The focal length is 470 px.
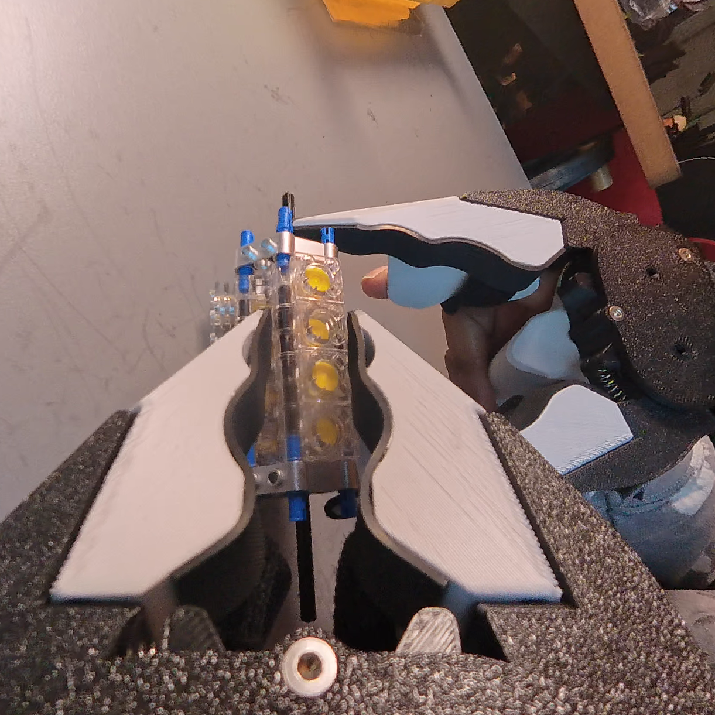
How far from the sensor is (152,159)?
0.168 metres

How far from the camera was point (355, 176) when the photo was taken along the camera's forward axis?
0.281 meters

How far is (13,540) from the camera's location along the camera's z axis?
0.212 ft

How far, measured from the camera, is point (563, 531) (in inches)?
2.94

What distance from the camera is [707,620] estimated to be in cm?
23.5

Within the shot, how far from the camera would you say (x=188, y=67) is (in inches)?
7.76

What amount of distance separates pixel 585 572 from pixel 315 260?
11.4 centimetres

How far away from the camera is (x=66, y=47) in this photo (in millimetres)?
153

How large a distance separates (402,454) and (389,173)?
10.61 inches

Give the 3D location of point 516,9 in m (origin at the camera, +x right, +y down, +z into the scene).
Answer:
(0.166, -0.377, 0.536)

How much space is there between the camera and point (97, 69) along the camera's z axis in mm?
161

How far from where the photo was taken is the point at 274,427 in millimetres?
133

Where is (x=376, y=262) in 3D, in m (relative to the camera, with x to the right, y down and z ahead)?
(0.008, -0.054, 0.270)

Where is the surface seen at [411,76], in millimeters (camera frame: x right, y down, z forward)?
(41, -233, 402)
